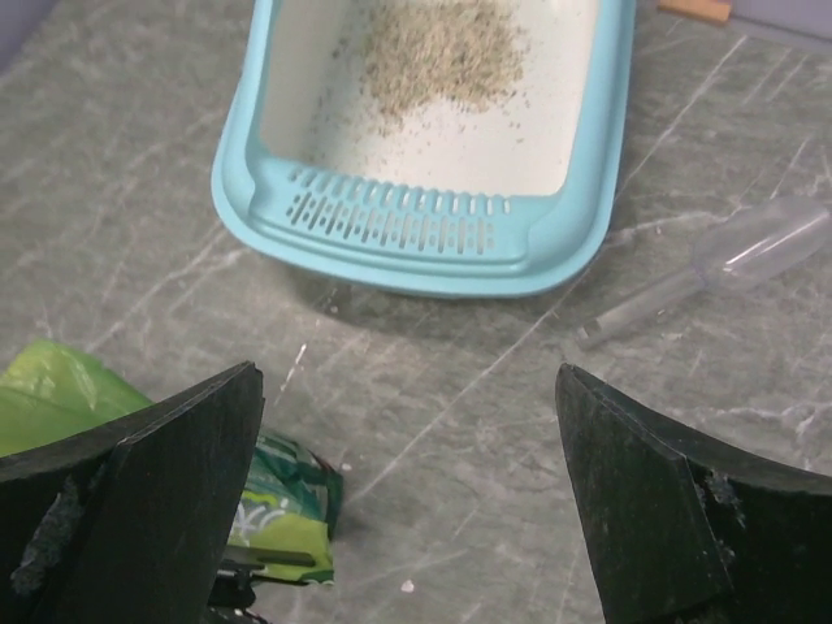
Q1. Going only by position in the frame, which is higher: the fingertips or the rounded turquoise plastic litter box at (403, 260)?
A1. the rounded turquoise plastic litter box at (403, 260)

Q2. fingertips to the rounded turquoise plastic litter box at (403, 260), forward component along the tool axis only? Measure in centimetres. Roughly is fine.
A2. 19

